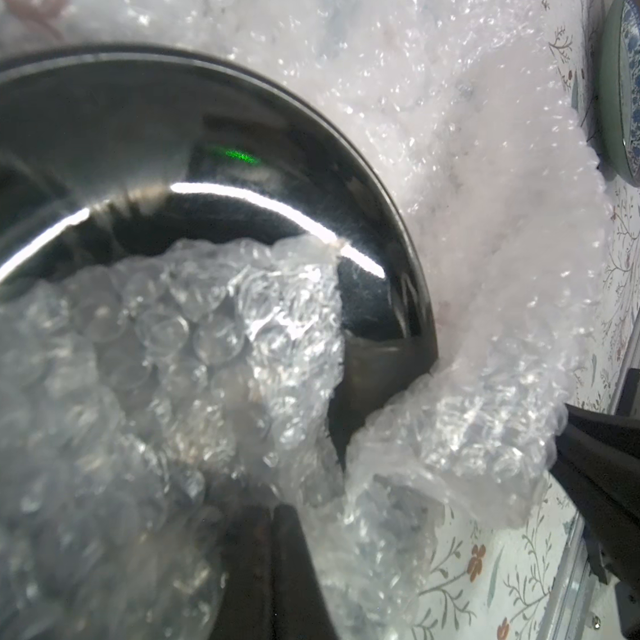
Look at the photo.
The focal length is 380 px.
Question: I need the approach-axis distance from the fingertips to the glossy black plate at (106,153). Tell me briefly.
Answer: About 2.0 cm.

Question: Horizontal and vertical move so the jaws point at the glossy black plate? Answer in a sentence.
Answer: The offset is 3.7 cm to the left and 8.0 cm up.

Question: Please tell me how far I should go up or down in the gripper frame to center on the bubble wrap at (162,398). Answer in a sentence.
Answer: That's 3.9 cm up, gripper frame.

Question: does the tool need to go right to center on the bubble wrap at (162,398)
Yes or no?
Answer: no

